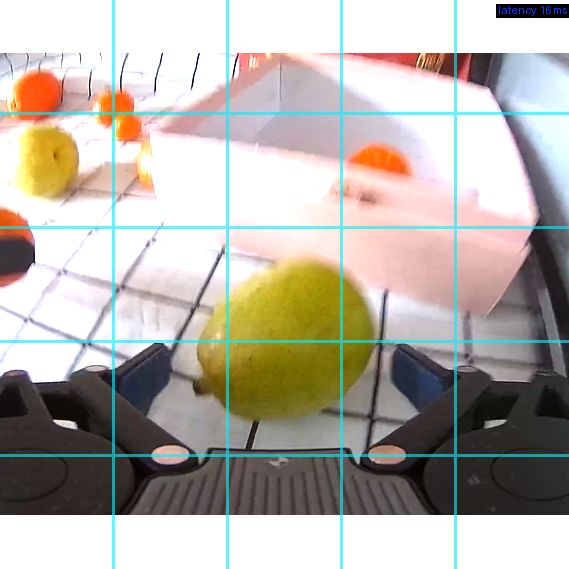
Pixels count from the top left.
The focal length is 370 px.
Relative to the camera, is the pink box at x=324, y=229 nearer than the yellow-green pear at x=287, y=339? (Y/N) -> N.
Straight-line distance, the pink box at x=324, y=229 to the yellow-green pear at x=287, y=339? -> My estimate is 8.4 cm.
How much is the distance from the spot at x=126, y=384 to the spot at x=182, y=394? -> The distance is about 6.7 cm.
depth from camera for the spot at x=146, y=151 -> Its depth is about 23.0 cm.
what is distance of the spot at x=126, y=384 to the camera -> I'd say 9.1 cm.
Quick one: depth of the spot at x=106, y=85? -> It's 38.2 cm away.
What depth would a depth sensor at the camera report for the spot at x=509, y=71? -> Roughly 24.2 cm from the viewpoint.
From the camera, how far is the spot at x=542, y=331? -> Depth: 17.4 cm.
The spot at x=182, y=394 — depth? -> About 15.5 cm from the camera.
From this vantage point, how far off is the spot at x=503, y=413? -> The camera is 7.4 cm from the spot at x=503, y=413.
